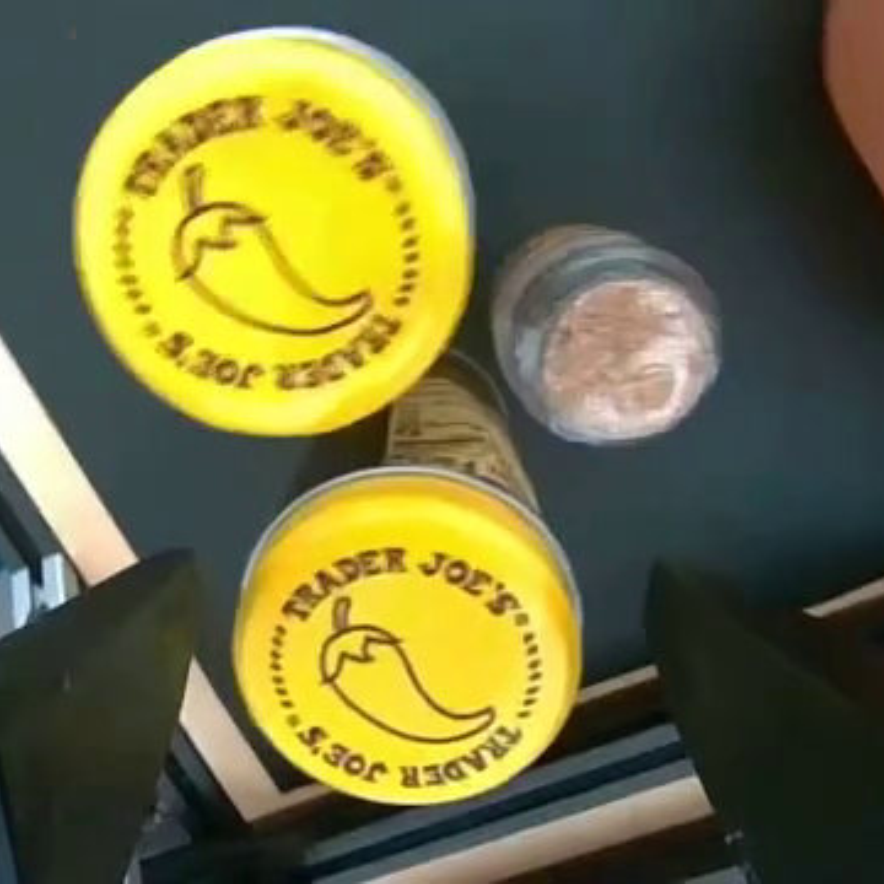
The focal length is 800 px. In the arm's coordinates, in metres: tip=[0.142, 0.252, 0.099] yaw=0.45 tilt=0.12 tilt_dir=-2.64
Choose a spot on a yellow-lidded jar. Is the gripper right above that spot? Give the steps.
Yellow-lidded jar: pixel (408, 637)
Spot straight below the gripper: (430, 580)
Error right in the picture ≈ -0.003 m
Error up in the picture ≈ -0.005 m
Picture right, in the arm's axes = (cos(yaw), sin(yaw)) = (cos(0.45), sin(0.45)) = (0.900, 0.435)
Picture up, in the arm's axes = (-sin(yaw), cos(yaw)) = (-0.435, 0.900)
Move = error right × picture right + error up × picture up = -0.003 × (0.900, 0.435) + (-0.005) × (-0.435, 0.900) = (-0.001, -0.006) m
Goal = tip + move = (0.142, 0.252) + (-0.001, -0.006) = (0.141, 0.246) m
Length of the move = √((-0.001)² + (-0.006)²) = 0.006 m
Lined up (within 0.02 m)? 0.006 < 0.02, so yes
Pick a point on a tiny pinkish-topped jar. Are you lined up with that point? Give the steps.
Tiny pinkish-topped jar: pixel (610, 332)
Spot straight below the gripper: (430, 580)
Error right in the picture ≈ 0.029 m
Error up in the picture ≈ 0.025 m
Picture right, in the arm's axes = (cos(yaw), sin(yaw)) = (cos(0.45), sin(0.45)) = (0.900, 0.435)
Picture up, in the arm's axes = (-sin(yaw), cos(yaw)) = (-0.435, 0.900)
Move = error right × picture right + error up × picture up = 0.029 × (0.900, 0.435) + 0.025 × (-0.435, 0.900) = (0.015, 0.035) m
Goal = tip + move = (0.142, 0.252) + (0.015, 0.035) = (0.157, 0.287) m
Length of the move = √(0.015² + 0.035²) = 0.038 m
Lined up (within 0.02 m)? 0.038 ≥ 0.02, so no
